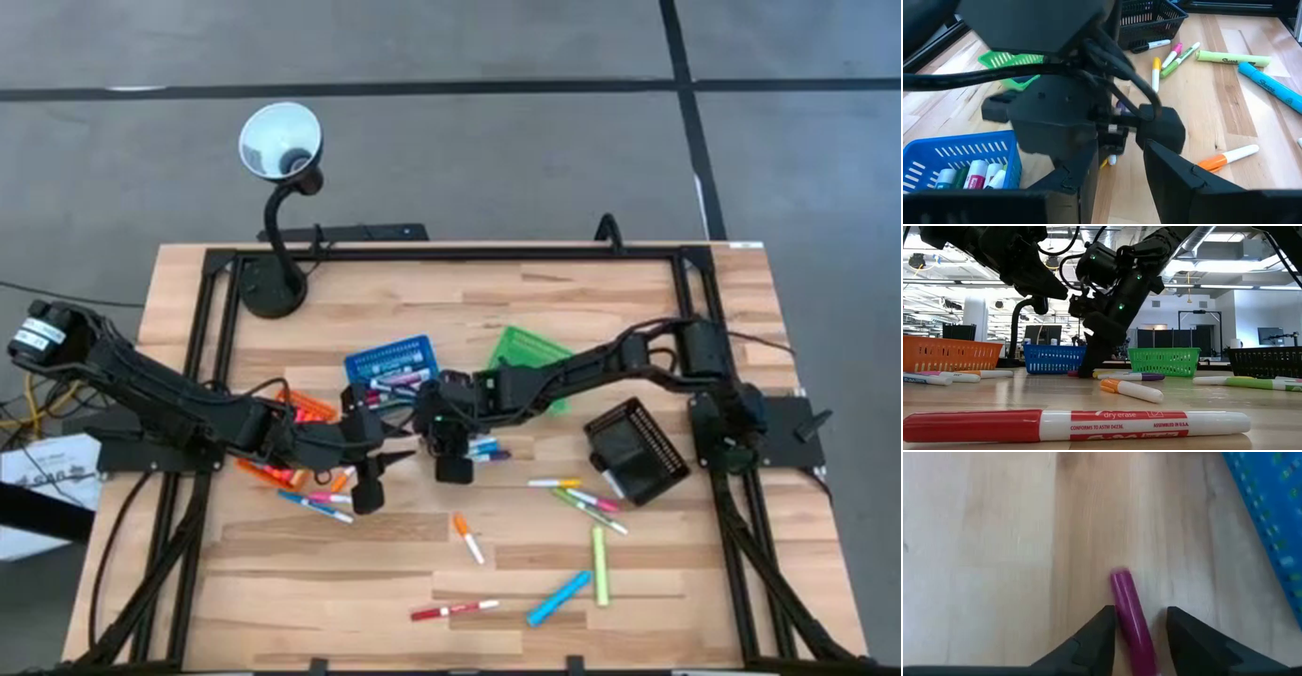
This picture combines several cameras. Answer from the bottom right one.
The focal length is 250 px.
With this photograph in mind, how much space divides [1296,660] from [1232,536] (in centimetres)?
6.2

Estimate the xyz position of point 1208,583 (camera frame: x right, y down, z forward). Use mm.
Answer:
(49, 9, 112)

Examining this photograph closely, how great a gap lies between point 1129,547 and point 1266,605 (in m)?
0.068

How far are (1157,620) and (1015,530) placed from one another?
3.13 inches

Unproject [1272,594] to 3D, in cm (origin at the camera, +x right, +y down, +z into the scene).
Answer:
(7.9, 1.4, 10.9)

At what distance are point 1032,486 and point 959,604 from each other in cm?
6.6

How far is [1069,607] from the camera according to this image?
0.113m

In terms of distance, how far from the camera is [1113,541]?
0.390ft

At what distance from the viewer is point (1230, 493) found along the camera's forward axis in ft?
0.397

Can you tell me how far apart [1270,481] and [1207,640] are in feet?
0.219

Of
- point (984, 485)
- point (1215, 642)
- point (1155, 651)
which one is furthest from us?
point (984, 485)

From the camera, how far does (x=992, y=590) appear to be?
11.7cm

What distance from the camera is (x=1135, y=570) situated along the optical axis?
0.378ft

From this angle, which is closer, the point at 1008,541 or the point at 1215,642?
the point at 1215,642

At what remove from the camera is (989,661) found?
0.110 meters

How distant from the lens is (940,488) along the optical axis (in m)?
0.130

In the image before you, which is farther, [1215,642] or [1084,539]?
[1084,539]

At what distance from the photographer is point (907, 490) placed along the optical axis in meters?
0.130

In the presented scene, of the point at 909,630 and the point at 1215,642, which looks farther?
the point at 909,630

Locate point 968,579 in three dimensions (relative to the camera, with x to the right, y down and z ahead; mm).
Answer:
(-62, 7, 119)

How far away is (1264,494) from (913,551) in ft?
0.525

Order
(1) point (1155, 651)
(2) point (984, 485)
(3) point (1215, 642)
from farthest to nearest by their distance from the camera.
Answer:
(2) point (984, 485), (1) point (1155, 651), (3) point (1215, 642)

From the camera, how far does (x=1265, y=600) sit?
0.356 feet
